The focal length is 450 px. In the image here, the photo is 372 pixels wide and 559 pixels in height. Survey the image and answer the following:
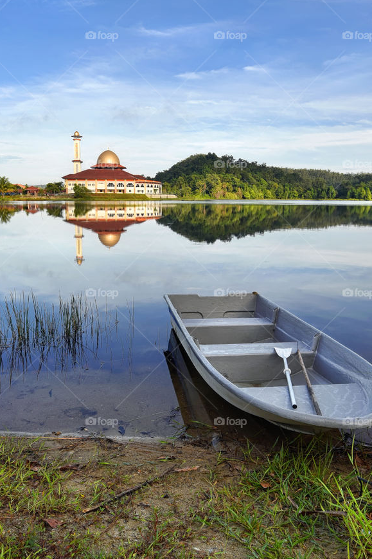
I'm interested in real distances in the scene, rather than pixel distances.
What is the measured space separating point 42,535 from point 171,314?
4231mm

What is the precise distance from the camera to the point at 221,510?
2977mm

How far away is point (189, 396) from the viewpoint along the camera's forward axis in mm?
5517

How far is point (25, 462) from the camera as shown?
139 inches

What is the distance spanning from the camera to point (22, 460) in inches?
135

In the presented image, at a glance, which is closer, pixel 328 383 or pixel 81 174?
pixel 328 383

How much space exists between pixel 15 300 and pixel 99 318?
2.32m

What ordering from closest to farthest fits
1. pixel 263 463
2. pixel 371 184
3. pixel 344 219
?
pixel 263 463 → pixel 344 219 → pixel 371 184

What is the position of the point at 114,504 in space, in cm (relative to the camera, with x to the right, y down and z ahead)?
(-47, 147, 301)

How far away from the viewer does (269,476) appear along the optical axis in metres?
3.44

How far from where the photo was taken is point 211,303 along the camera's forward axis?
7.45 metres

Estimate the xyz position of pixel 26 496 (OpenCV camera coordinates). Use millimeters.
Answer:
(-1055, 1431, 3025)

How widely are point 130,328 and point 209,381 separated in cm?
374

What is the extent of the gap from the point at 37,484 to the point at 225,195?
232 ft

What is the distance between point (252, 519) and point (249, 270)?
37.7 ft

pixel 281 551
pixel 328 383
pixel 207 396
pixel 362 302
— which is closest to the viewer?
pixel 281 551

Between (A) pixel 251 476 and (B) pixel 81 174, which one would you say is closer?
(A) pixel 251 476

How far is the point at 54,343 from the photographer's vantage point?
7.01m

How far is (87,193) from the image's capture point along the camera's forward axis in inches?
2605

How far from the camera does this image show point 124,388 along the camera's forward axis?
221 inches

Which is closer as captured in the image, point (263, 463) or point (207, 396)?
point (263, 463)

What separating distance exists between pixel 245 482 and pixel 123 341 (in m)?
4.17

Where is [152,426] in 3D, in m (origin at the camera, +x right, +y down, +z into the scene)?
(-0.35, 1.51, 4.69)
